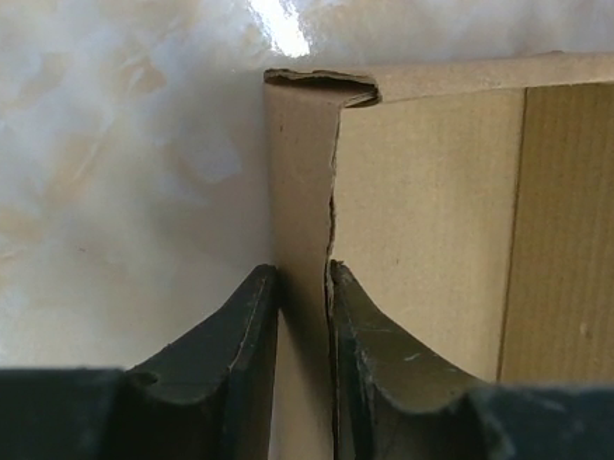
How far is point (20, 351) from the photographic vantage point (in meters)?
0.136

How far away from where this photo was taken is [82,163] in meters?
0.128

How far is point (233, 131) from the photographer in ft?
0.462

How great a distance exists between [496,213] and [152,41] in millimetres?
122

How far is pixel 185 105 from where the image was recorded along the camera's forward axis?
0.134 m

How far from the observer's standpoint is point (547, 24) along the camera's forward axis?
171mm

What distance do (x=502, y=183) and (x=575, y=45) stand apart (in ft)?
0.168

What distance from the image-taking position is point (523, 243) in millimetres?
188

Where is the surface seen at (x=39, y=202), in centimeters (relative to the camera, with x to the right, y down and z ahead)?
(-6.3, -0.6, 12.7)

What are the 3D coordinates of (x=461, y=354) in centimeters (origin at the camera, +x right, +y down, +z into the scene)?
(5.5, 4.4, 19.7)

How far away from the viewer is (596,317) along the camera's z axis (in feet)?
0.565

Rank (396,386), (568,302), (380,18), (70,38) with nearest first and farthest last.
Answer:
(396,386) → (70,38) → (380,18) → (568,302)

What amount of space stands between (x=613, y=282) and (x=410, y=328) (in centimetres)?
6.3

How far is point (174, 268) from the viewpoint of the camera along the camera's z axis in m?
0.146

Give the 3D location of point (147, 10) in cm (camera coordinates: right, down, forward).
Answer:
(-3.7, -5.1, 12.4)

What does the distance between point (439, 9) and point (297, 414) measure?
11.9 cm

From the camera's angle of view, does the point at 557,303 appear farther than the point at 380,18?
Yes

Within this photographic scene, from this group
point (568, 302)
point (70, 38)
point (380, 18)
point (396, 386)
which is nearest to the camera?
point (396, 386)

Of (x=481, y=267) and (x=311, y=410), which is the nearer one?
(x=311, y=410)

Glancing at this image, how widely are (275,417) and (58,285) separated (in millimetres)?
76

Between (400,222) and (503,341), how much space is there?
7.0cm

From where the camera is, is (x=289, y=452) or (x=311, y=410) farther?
(x=289, y=452)

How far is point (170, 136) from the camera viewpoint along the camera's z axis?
0.135 metres
